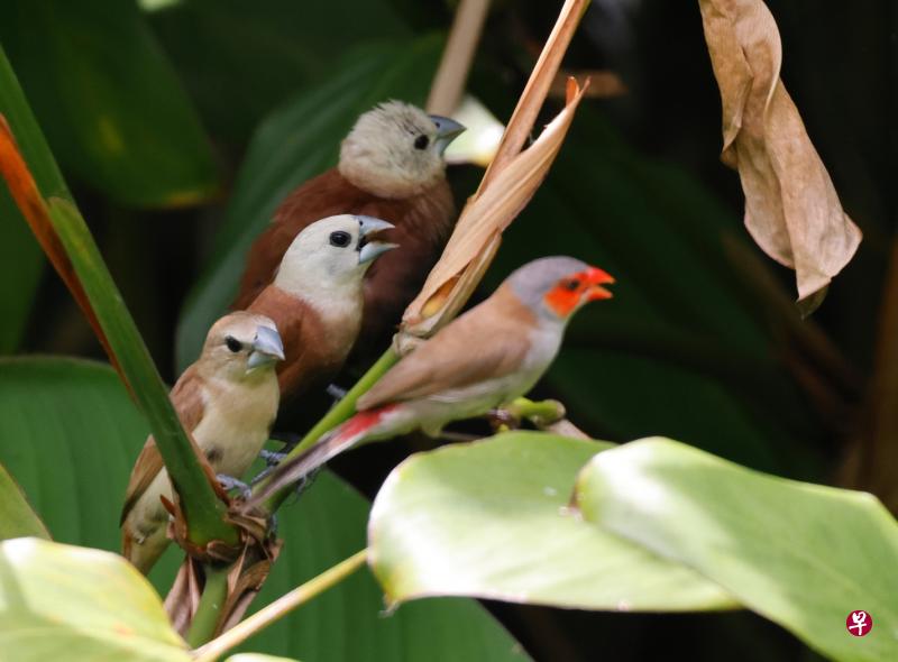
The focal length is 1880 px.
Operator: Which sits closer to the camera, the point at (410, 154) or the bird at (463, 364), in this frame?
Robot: The bird at (463, 364) is nearer the lens.
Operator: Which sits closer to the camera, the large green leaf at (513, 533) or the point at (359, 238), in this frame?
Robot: The large green leaf at (513, 533) is nearer the lens.
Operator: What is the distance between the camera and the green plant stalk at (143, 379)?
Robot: 41.9 cm, roughly.
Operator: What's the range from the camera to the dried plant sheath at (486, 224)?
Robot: The dried plant sheath at (486, 224) sits about 41.4 cm away.
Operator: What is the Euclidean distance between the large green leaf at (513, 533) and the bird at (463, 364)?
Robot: It comes to 4.0 cm.
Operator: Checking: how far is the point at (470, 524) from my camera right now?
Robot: Its depth is about 39.0 cm.
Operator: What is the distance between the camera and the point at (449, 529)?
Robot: I'd say 38.6 cm.
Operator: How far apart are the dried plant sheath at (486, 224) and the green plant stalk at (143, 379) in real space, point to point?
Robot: The distance is about 8.4 cm.
